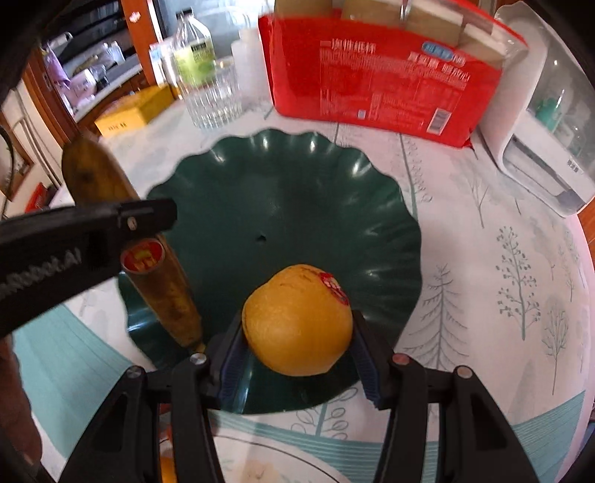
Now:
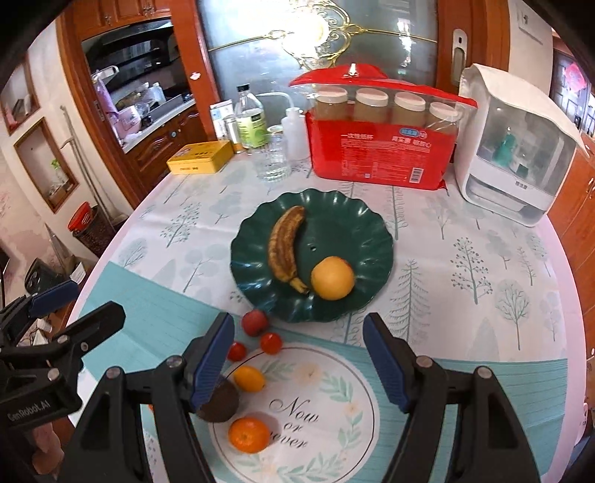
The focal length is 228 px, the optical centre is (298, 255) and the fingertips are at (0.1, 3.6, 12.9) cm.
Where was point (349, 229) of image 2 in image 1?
[336, 201]
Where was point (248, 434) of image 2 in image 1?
out of view
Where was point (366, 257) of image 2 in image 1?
[372, 261]
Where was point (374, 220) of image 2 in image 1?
[383, 185]
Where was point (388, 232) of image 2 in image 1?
[407, 209]
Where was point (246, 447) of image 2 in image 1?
out of view
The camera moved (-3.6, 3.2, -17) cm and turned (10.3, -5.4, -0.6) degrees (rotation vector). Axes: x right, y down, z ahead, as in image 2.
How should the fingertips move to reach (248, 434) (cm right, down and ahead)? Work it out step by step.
Same point in image 1: out of view, so can't triangulate
Depth by eye ≈ 17.7 cm
Right of the camera ≈ -5.2 cm
Down from the camera ≈ 18.5 cm
Offset = (right, down, depth) - fingertips = (-5.2, 18.5, 17.7) - (0.1, 3.6, 12.9) = (-5.3, 14.9, 4.8) cm
Between the fingers? no
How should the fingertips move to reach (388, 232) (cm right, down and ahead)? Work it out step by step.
Same point in image 1: (407, 209)
Lens distortion: large, but it mostly cancels out here
Without the rotation = (407, 209) rotated by (-10.3, 5.4, 0.6) degrees = (433, 251)
Shift in x = 433 - 388 = 45 px
Pixels from centre = 433 - 298 = 135 px
Depth = (focal length × move right - pixels from centre × move ahead) / shift = (228 × (-3.6) - 135 × (-17)) / 45 = (-820.8 - (-2295)) / 45 = 1474.2 / 45 = 32.8 cm
Right of the camera ≈ 13.9 cm
Down from the camera ≈ -3.6 cm
Offset = (right, down, depth) - fingertips = (13.9, -3.6, 32.8) - (0.1, 3.6, 12.9) = (13.8, -7.2, 19.9) cm
Between the fingers? no
